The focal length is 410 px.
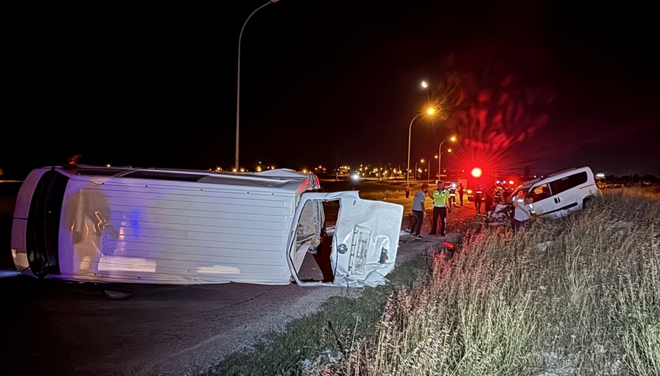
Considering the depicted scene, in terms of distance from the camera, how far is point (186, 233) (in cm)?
613

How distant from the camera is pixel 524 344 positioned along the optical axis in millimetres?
3912

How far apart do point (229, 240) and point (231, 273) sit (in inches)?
20.5

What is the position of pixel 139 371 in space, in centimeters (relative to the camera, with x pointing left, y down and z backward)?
(182, 175, -395)

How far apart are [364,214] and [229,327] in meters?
2.57

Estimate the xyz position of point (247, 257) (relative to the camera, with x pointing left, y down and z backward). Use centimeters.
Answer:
(124, 105, -619)

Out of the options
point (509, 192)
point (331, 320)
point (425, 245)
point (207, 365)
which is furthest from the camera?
point (509, 192)

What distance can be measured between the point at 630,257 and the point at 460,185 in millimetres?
20540

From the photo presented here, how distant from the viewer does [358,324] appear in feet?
16.3

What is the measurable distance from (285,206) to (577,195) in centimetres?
1183

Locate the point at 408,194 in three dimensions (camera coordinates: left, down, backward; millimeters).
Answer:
(-5810, 445, -30391)

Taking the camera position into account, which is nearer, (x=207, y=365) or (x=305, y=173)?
(x=207, y=365)

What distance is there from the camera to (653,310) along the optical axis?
15.5 feet

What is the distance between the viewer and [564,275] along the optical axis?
589cm

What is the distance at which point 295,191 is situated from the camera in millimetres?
6254

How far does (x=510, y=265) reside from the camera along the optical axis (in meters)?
6.25

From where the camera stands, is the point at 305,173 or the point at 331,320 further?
the point at 305,173

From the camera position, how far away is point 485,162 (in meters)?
32.2

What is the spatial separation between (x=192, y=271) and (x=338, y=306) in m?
2.29

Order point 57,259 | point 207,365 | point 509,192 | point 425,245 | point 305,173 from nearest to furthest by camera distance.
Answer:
point 207,365 → point 57,259 → point 305,173 → point 425,245 → point 509,192

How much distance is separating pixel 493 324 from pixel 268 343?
2372 mm

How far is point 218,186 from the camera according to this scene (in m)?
6.14
